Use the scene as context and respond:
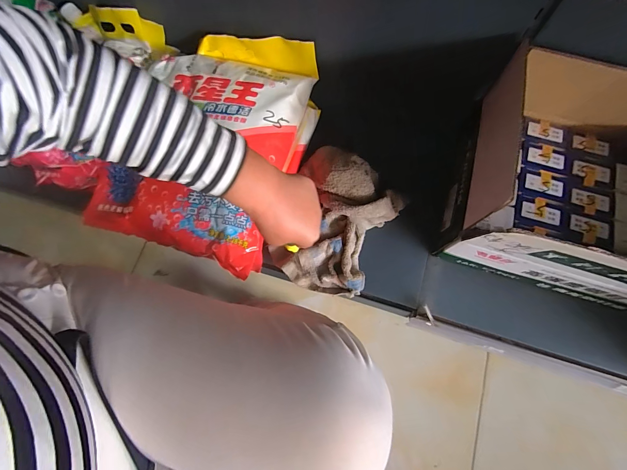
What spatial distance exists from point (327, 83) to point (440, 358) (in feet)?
1.915

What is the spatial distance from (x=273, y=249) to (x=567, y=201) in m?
0.456

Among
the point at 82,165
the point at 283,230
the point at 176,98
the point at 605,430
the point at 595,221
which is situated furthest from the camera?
the point at 605,430

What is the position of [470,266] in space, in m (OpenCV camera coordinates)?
(0.266, 0.053, 0.530)

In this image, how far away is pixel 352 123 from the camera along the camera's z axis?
607 millimetres

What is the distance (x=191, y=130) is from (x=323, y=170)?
309mm

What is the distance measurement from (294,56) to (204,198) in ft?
0.924

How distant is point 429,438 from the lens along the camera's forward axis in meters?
0.603

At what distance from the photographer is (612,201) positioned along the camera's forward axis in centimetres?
46.4

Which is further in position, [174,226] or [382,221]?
[382,221]

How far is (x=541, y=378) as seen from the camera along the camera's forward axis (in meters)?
0.682

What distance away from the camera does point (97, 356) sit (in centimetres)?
24.5

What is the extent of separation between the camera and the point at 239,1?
1.590 ft

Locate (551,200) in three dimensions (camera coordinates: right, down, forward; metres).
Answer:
(0.350, -0.051, 0.461)

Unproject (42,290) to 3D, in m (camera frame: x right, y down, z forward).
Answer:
(-0.228, 0.046, 0.263)

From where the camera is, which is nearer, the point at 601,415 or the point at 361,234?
the point at 361,234

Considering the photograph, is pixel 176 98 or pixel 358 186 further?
pixel 358 186

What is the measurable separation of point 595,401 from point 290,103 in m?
0.848

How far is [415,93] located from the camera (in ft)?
1.754

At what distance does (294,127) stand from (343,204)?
0.533 feet

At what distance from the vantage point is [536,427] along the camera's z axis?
2.130ft

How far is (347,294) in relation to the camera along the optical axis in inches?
20.59

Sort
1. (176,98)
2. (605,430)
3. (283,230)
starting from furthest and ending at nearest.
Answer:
(605,430) > (283,230) > (176,98)
